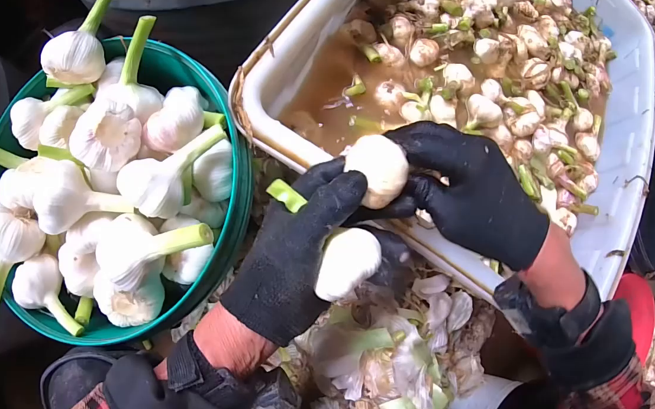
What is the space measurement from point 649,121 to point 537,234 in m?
0.464

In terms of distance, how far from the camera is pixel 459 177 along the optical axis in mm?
228

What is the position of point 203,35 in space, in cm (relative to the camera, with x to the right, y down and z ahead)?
(-19.0, -27.4, 50.8)

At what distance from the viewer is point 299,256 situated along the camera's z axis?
0.205 m

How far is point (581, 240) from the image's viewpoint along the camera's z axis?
0.436m

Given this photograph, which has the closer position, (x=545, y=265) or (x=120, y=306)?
(x=545, y=265)

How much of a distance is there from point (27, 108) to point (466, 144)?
400mm

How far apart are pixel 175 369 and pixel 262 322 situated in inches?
2.55

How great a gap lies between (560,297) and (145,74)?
0.419 metres

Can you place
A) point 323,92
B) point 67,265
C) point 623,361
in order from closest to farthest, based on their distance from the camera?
point 623,361
point 67,265
point 323,92

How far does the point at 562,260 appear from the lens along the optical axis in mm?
213

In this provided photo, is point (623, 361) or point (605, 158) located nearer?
point (623, 361)

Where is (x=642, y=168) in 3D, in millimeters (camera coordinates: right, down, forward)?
(464, -77, 388)

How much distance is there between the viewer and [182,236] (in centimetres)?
24.7

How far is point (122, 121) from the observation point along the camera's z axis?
0.250 metres

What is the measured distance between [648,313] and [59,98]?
102.6 cm

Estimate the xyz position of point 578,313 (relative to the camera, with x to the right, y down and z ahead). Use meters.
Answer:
(0.179, 0.069, 0.204)

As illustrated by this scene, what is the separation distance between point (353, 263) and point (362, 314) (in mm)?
238

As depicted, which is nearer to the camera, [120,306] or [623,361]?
[623,361]

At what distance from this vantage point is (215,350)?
204mm

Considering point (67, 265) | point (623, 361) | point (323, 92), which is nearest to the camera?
point (623, 361)

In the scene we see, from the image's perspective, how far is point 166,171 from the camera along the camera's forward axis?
0.261m

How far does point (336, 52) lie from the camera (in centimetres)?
45.7
